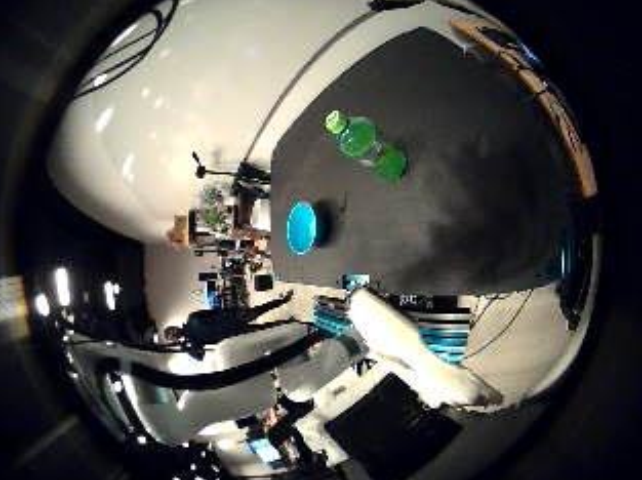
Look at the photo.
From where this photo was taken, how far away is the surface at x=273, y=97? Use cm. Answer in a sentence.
The surface at x=273, y=97 appears at a camera distance of 59 centimeters.
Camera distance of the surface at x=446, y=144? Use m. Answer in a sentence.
The distance from the camera to the surface at x=446, y=144 is 0.24 meters.
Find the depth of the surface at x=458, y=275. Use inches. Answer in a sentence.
Relative to the camera, the surface at x=458, y=275 sits at a depth of 9 inches.
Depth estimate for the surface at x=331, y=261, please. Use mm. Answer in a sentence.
The z-distance from the camera to the surface at x=331, y=261 is 509 millimeters.
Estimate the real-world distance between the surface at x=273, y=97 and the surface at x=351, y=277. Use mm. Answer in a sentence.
The direct distance between the surface at x=273, y=97 and the surface at x=351, y=277 works out to 929 millimeters.
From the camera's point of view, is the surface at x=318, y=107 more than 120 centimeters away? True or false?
False.
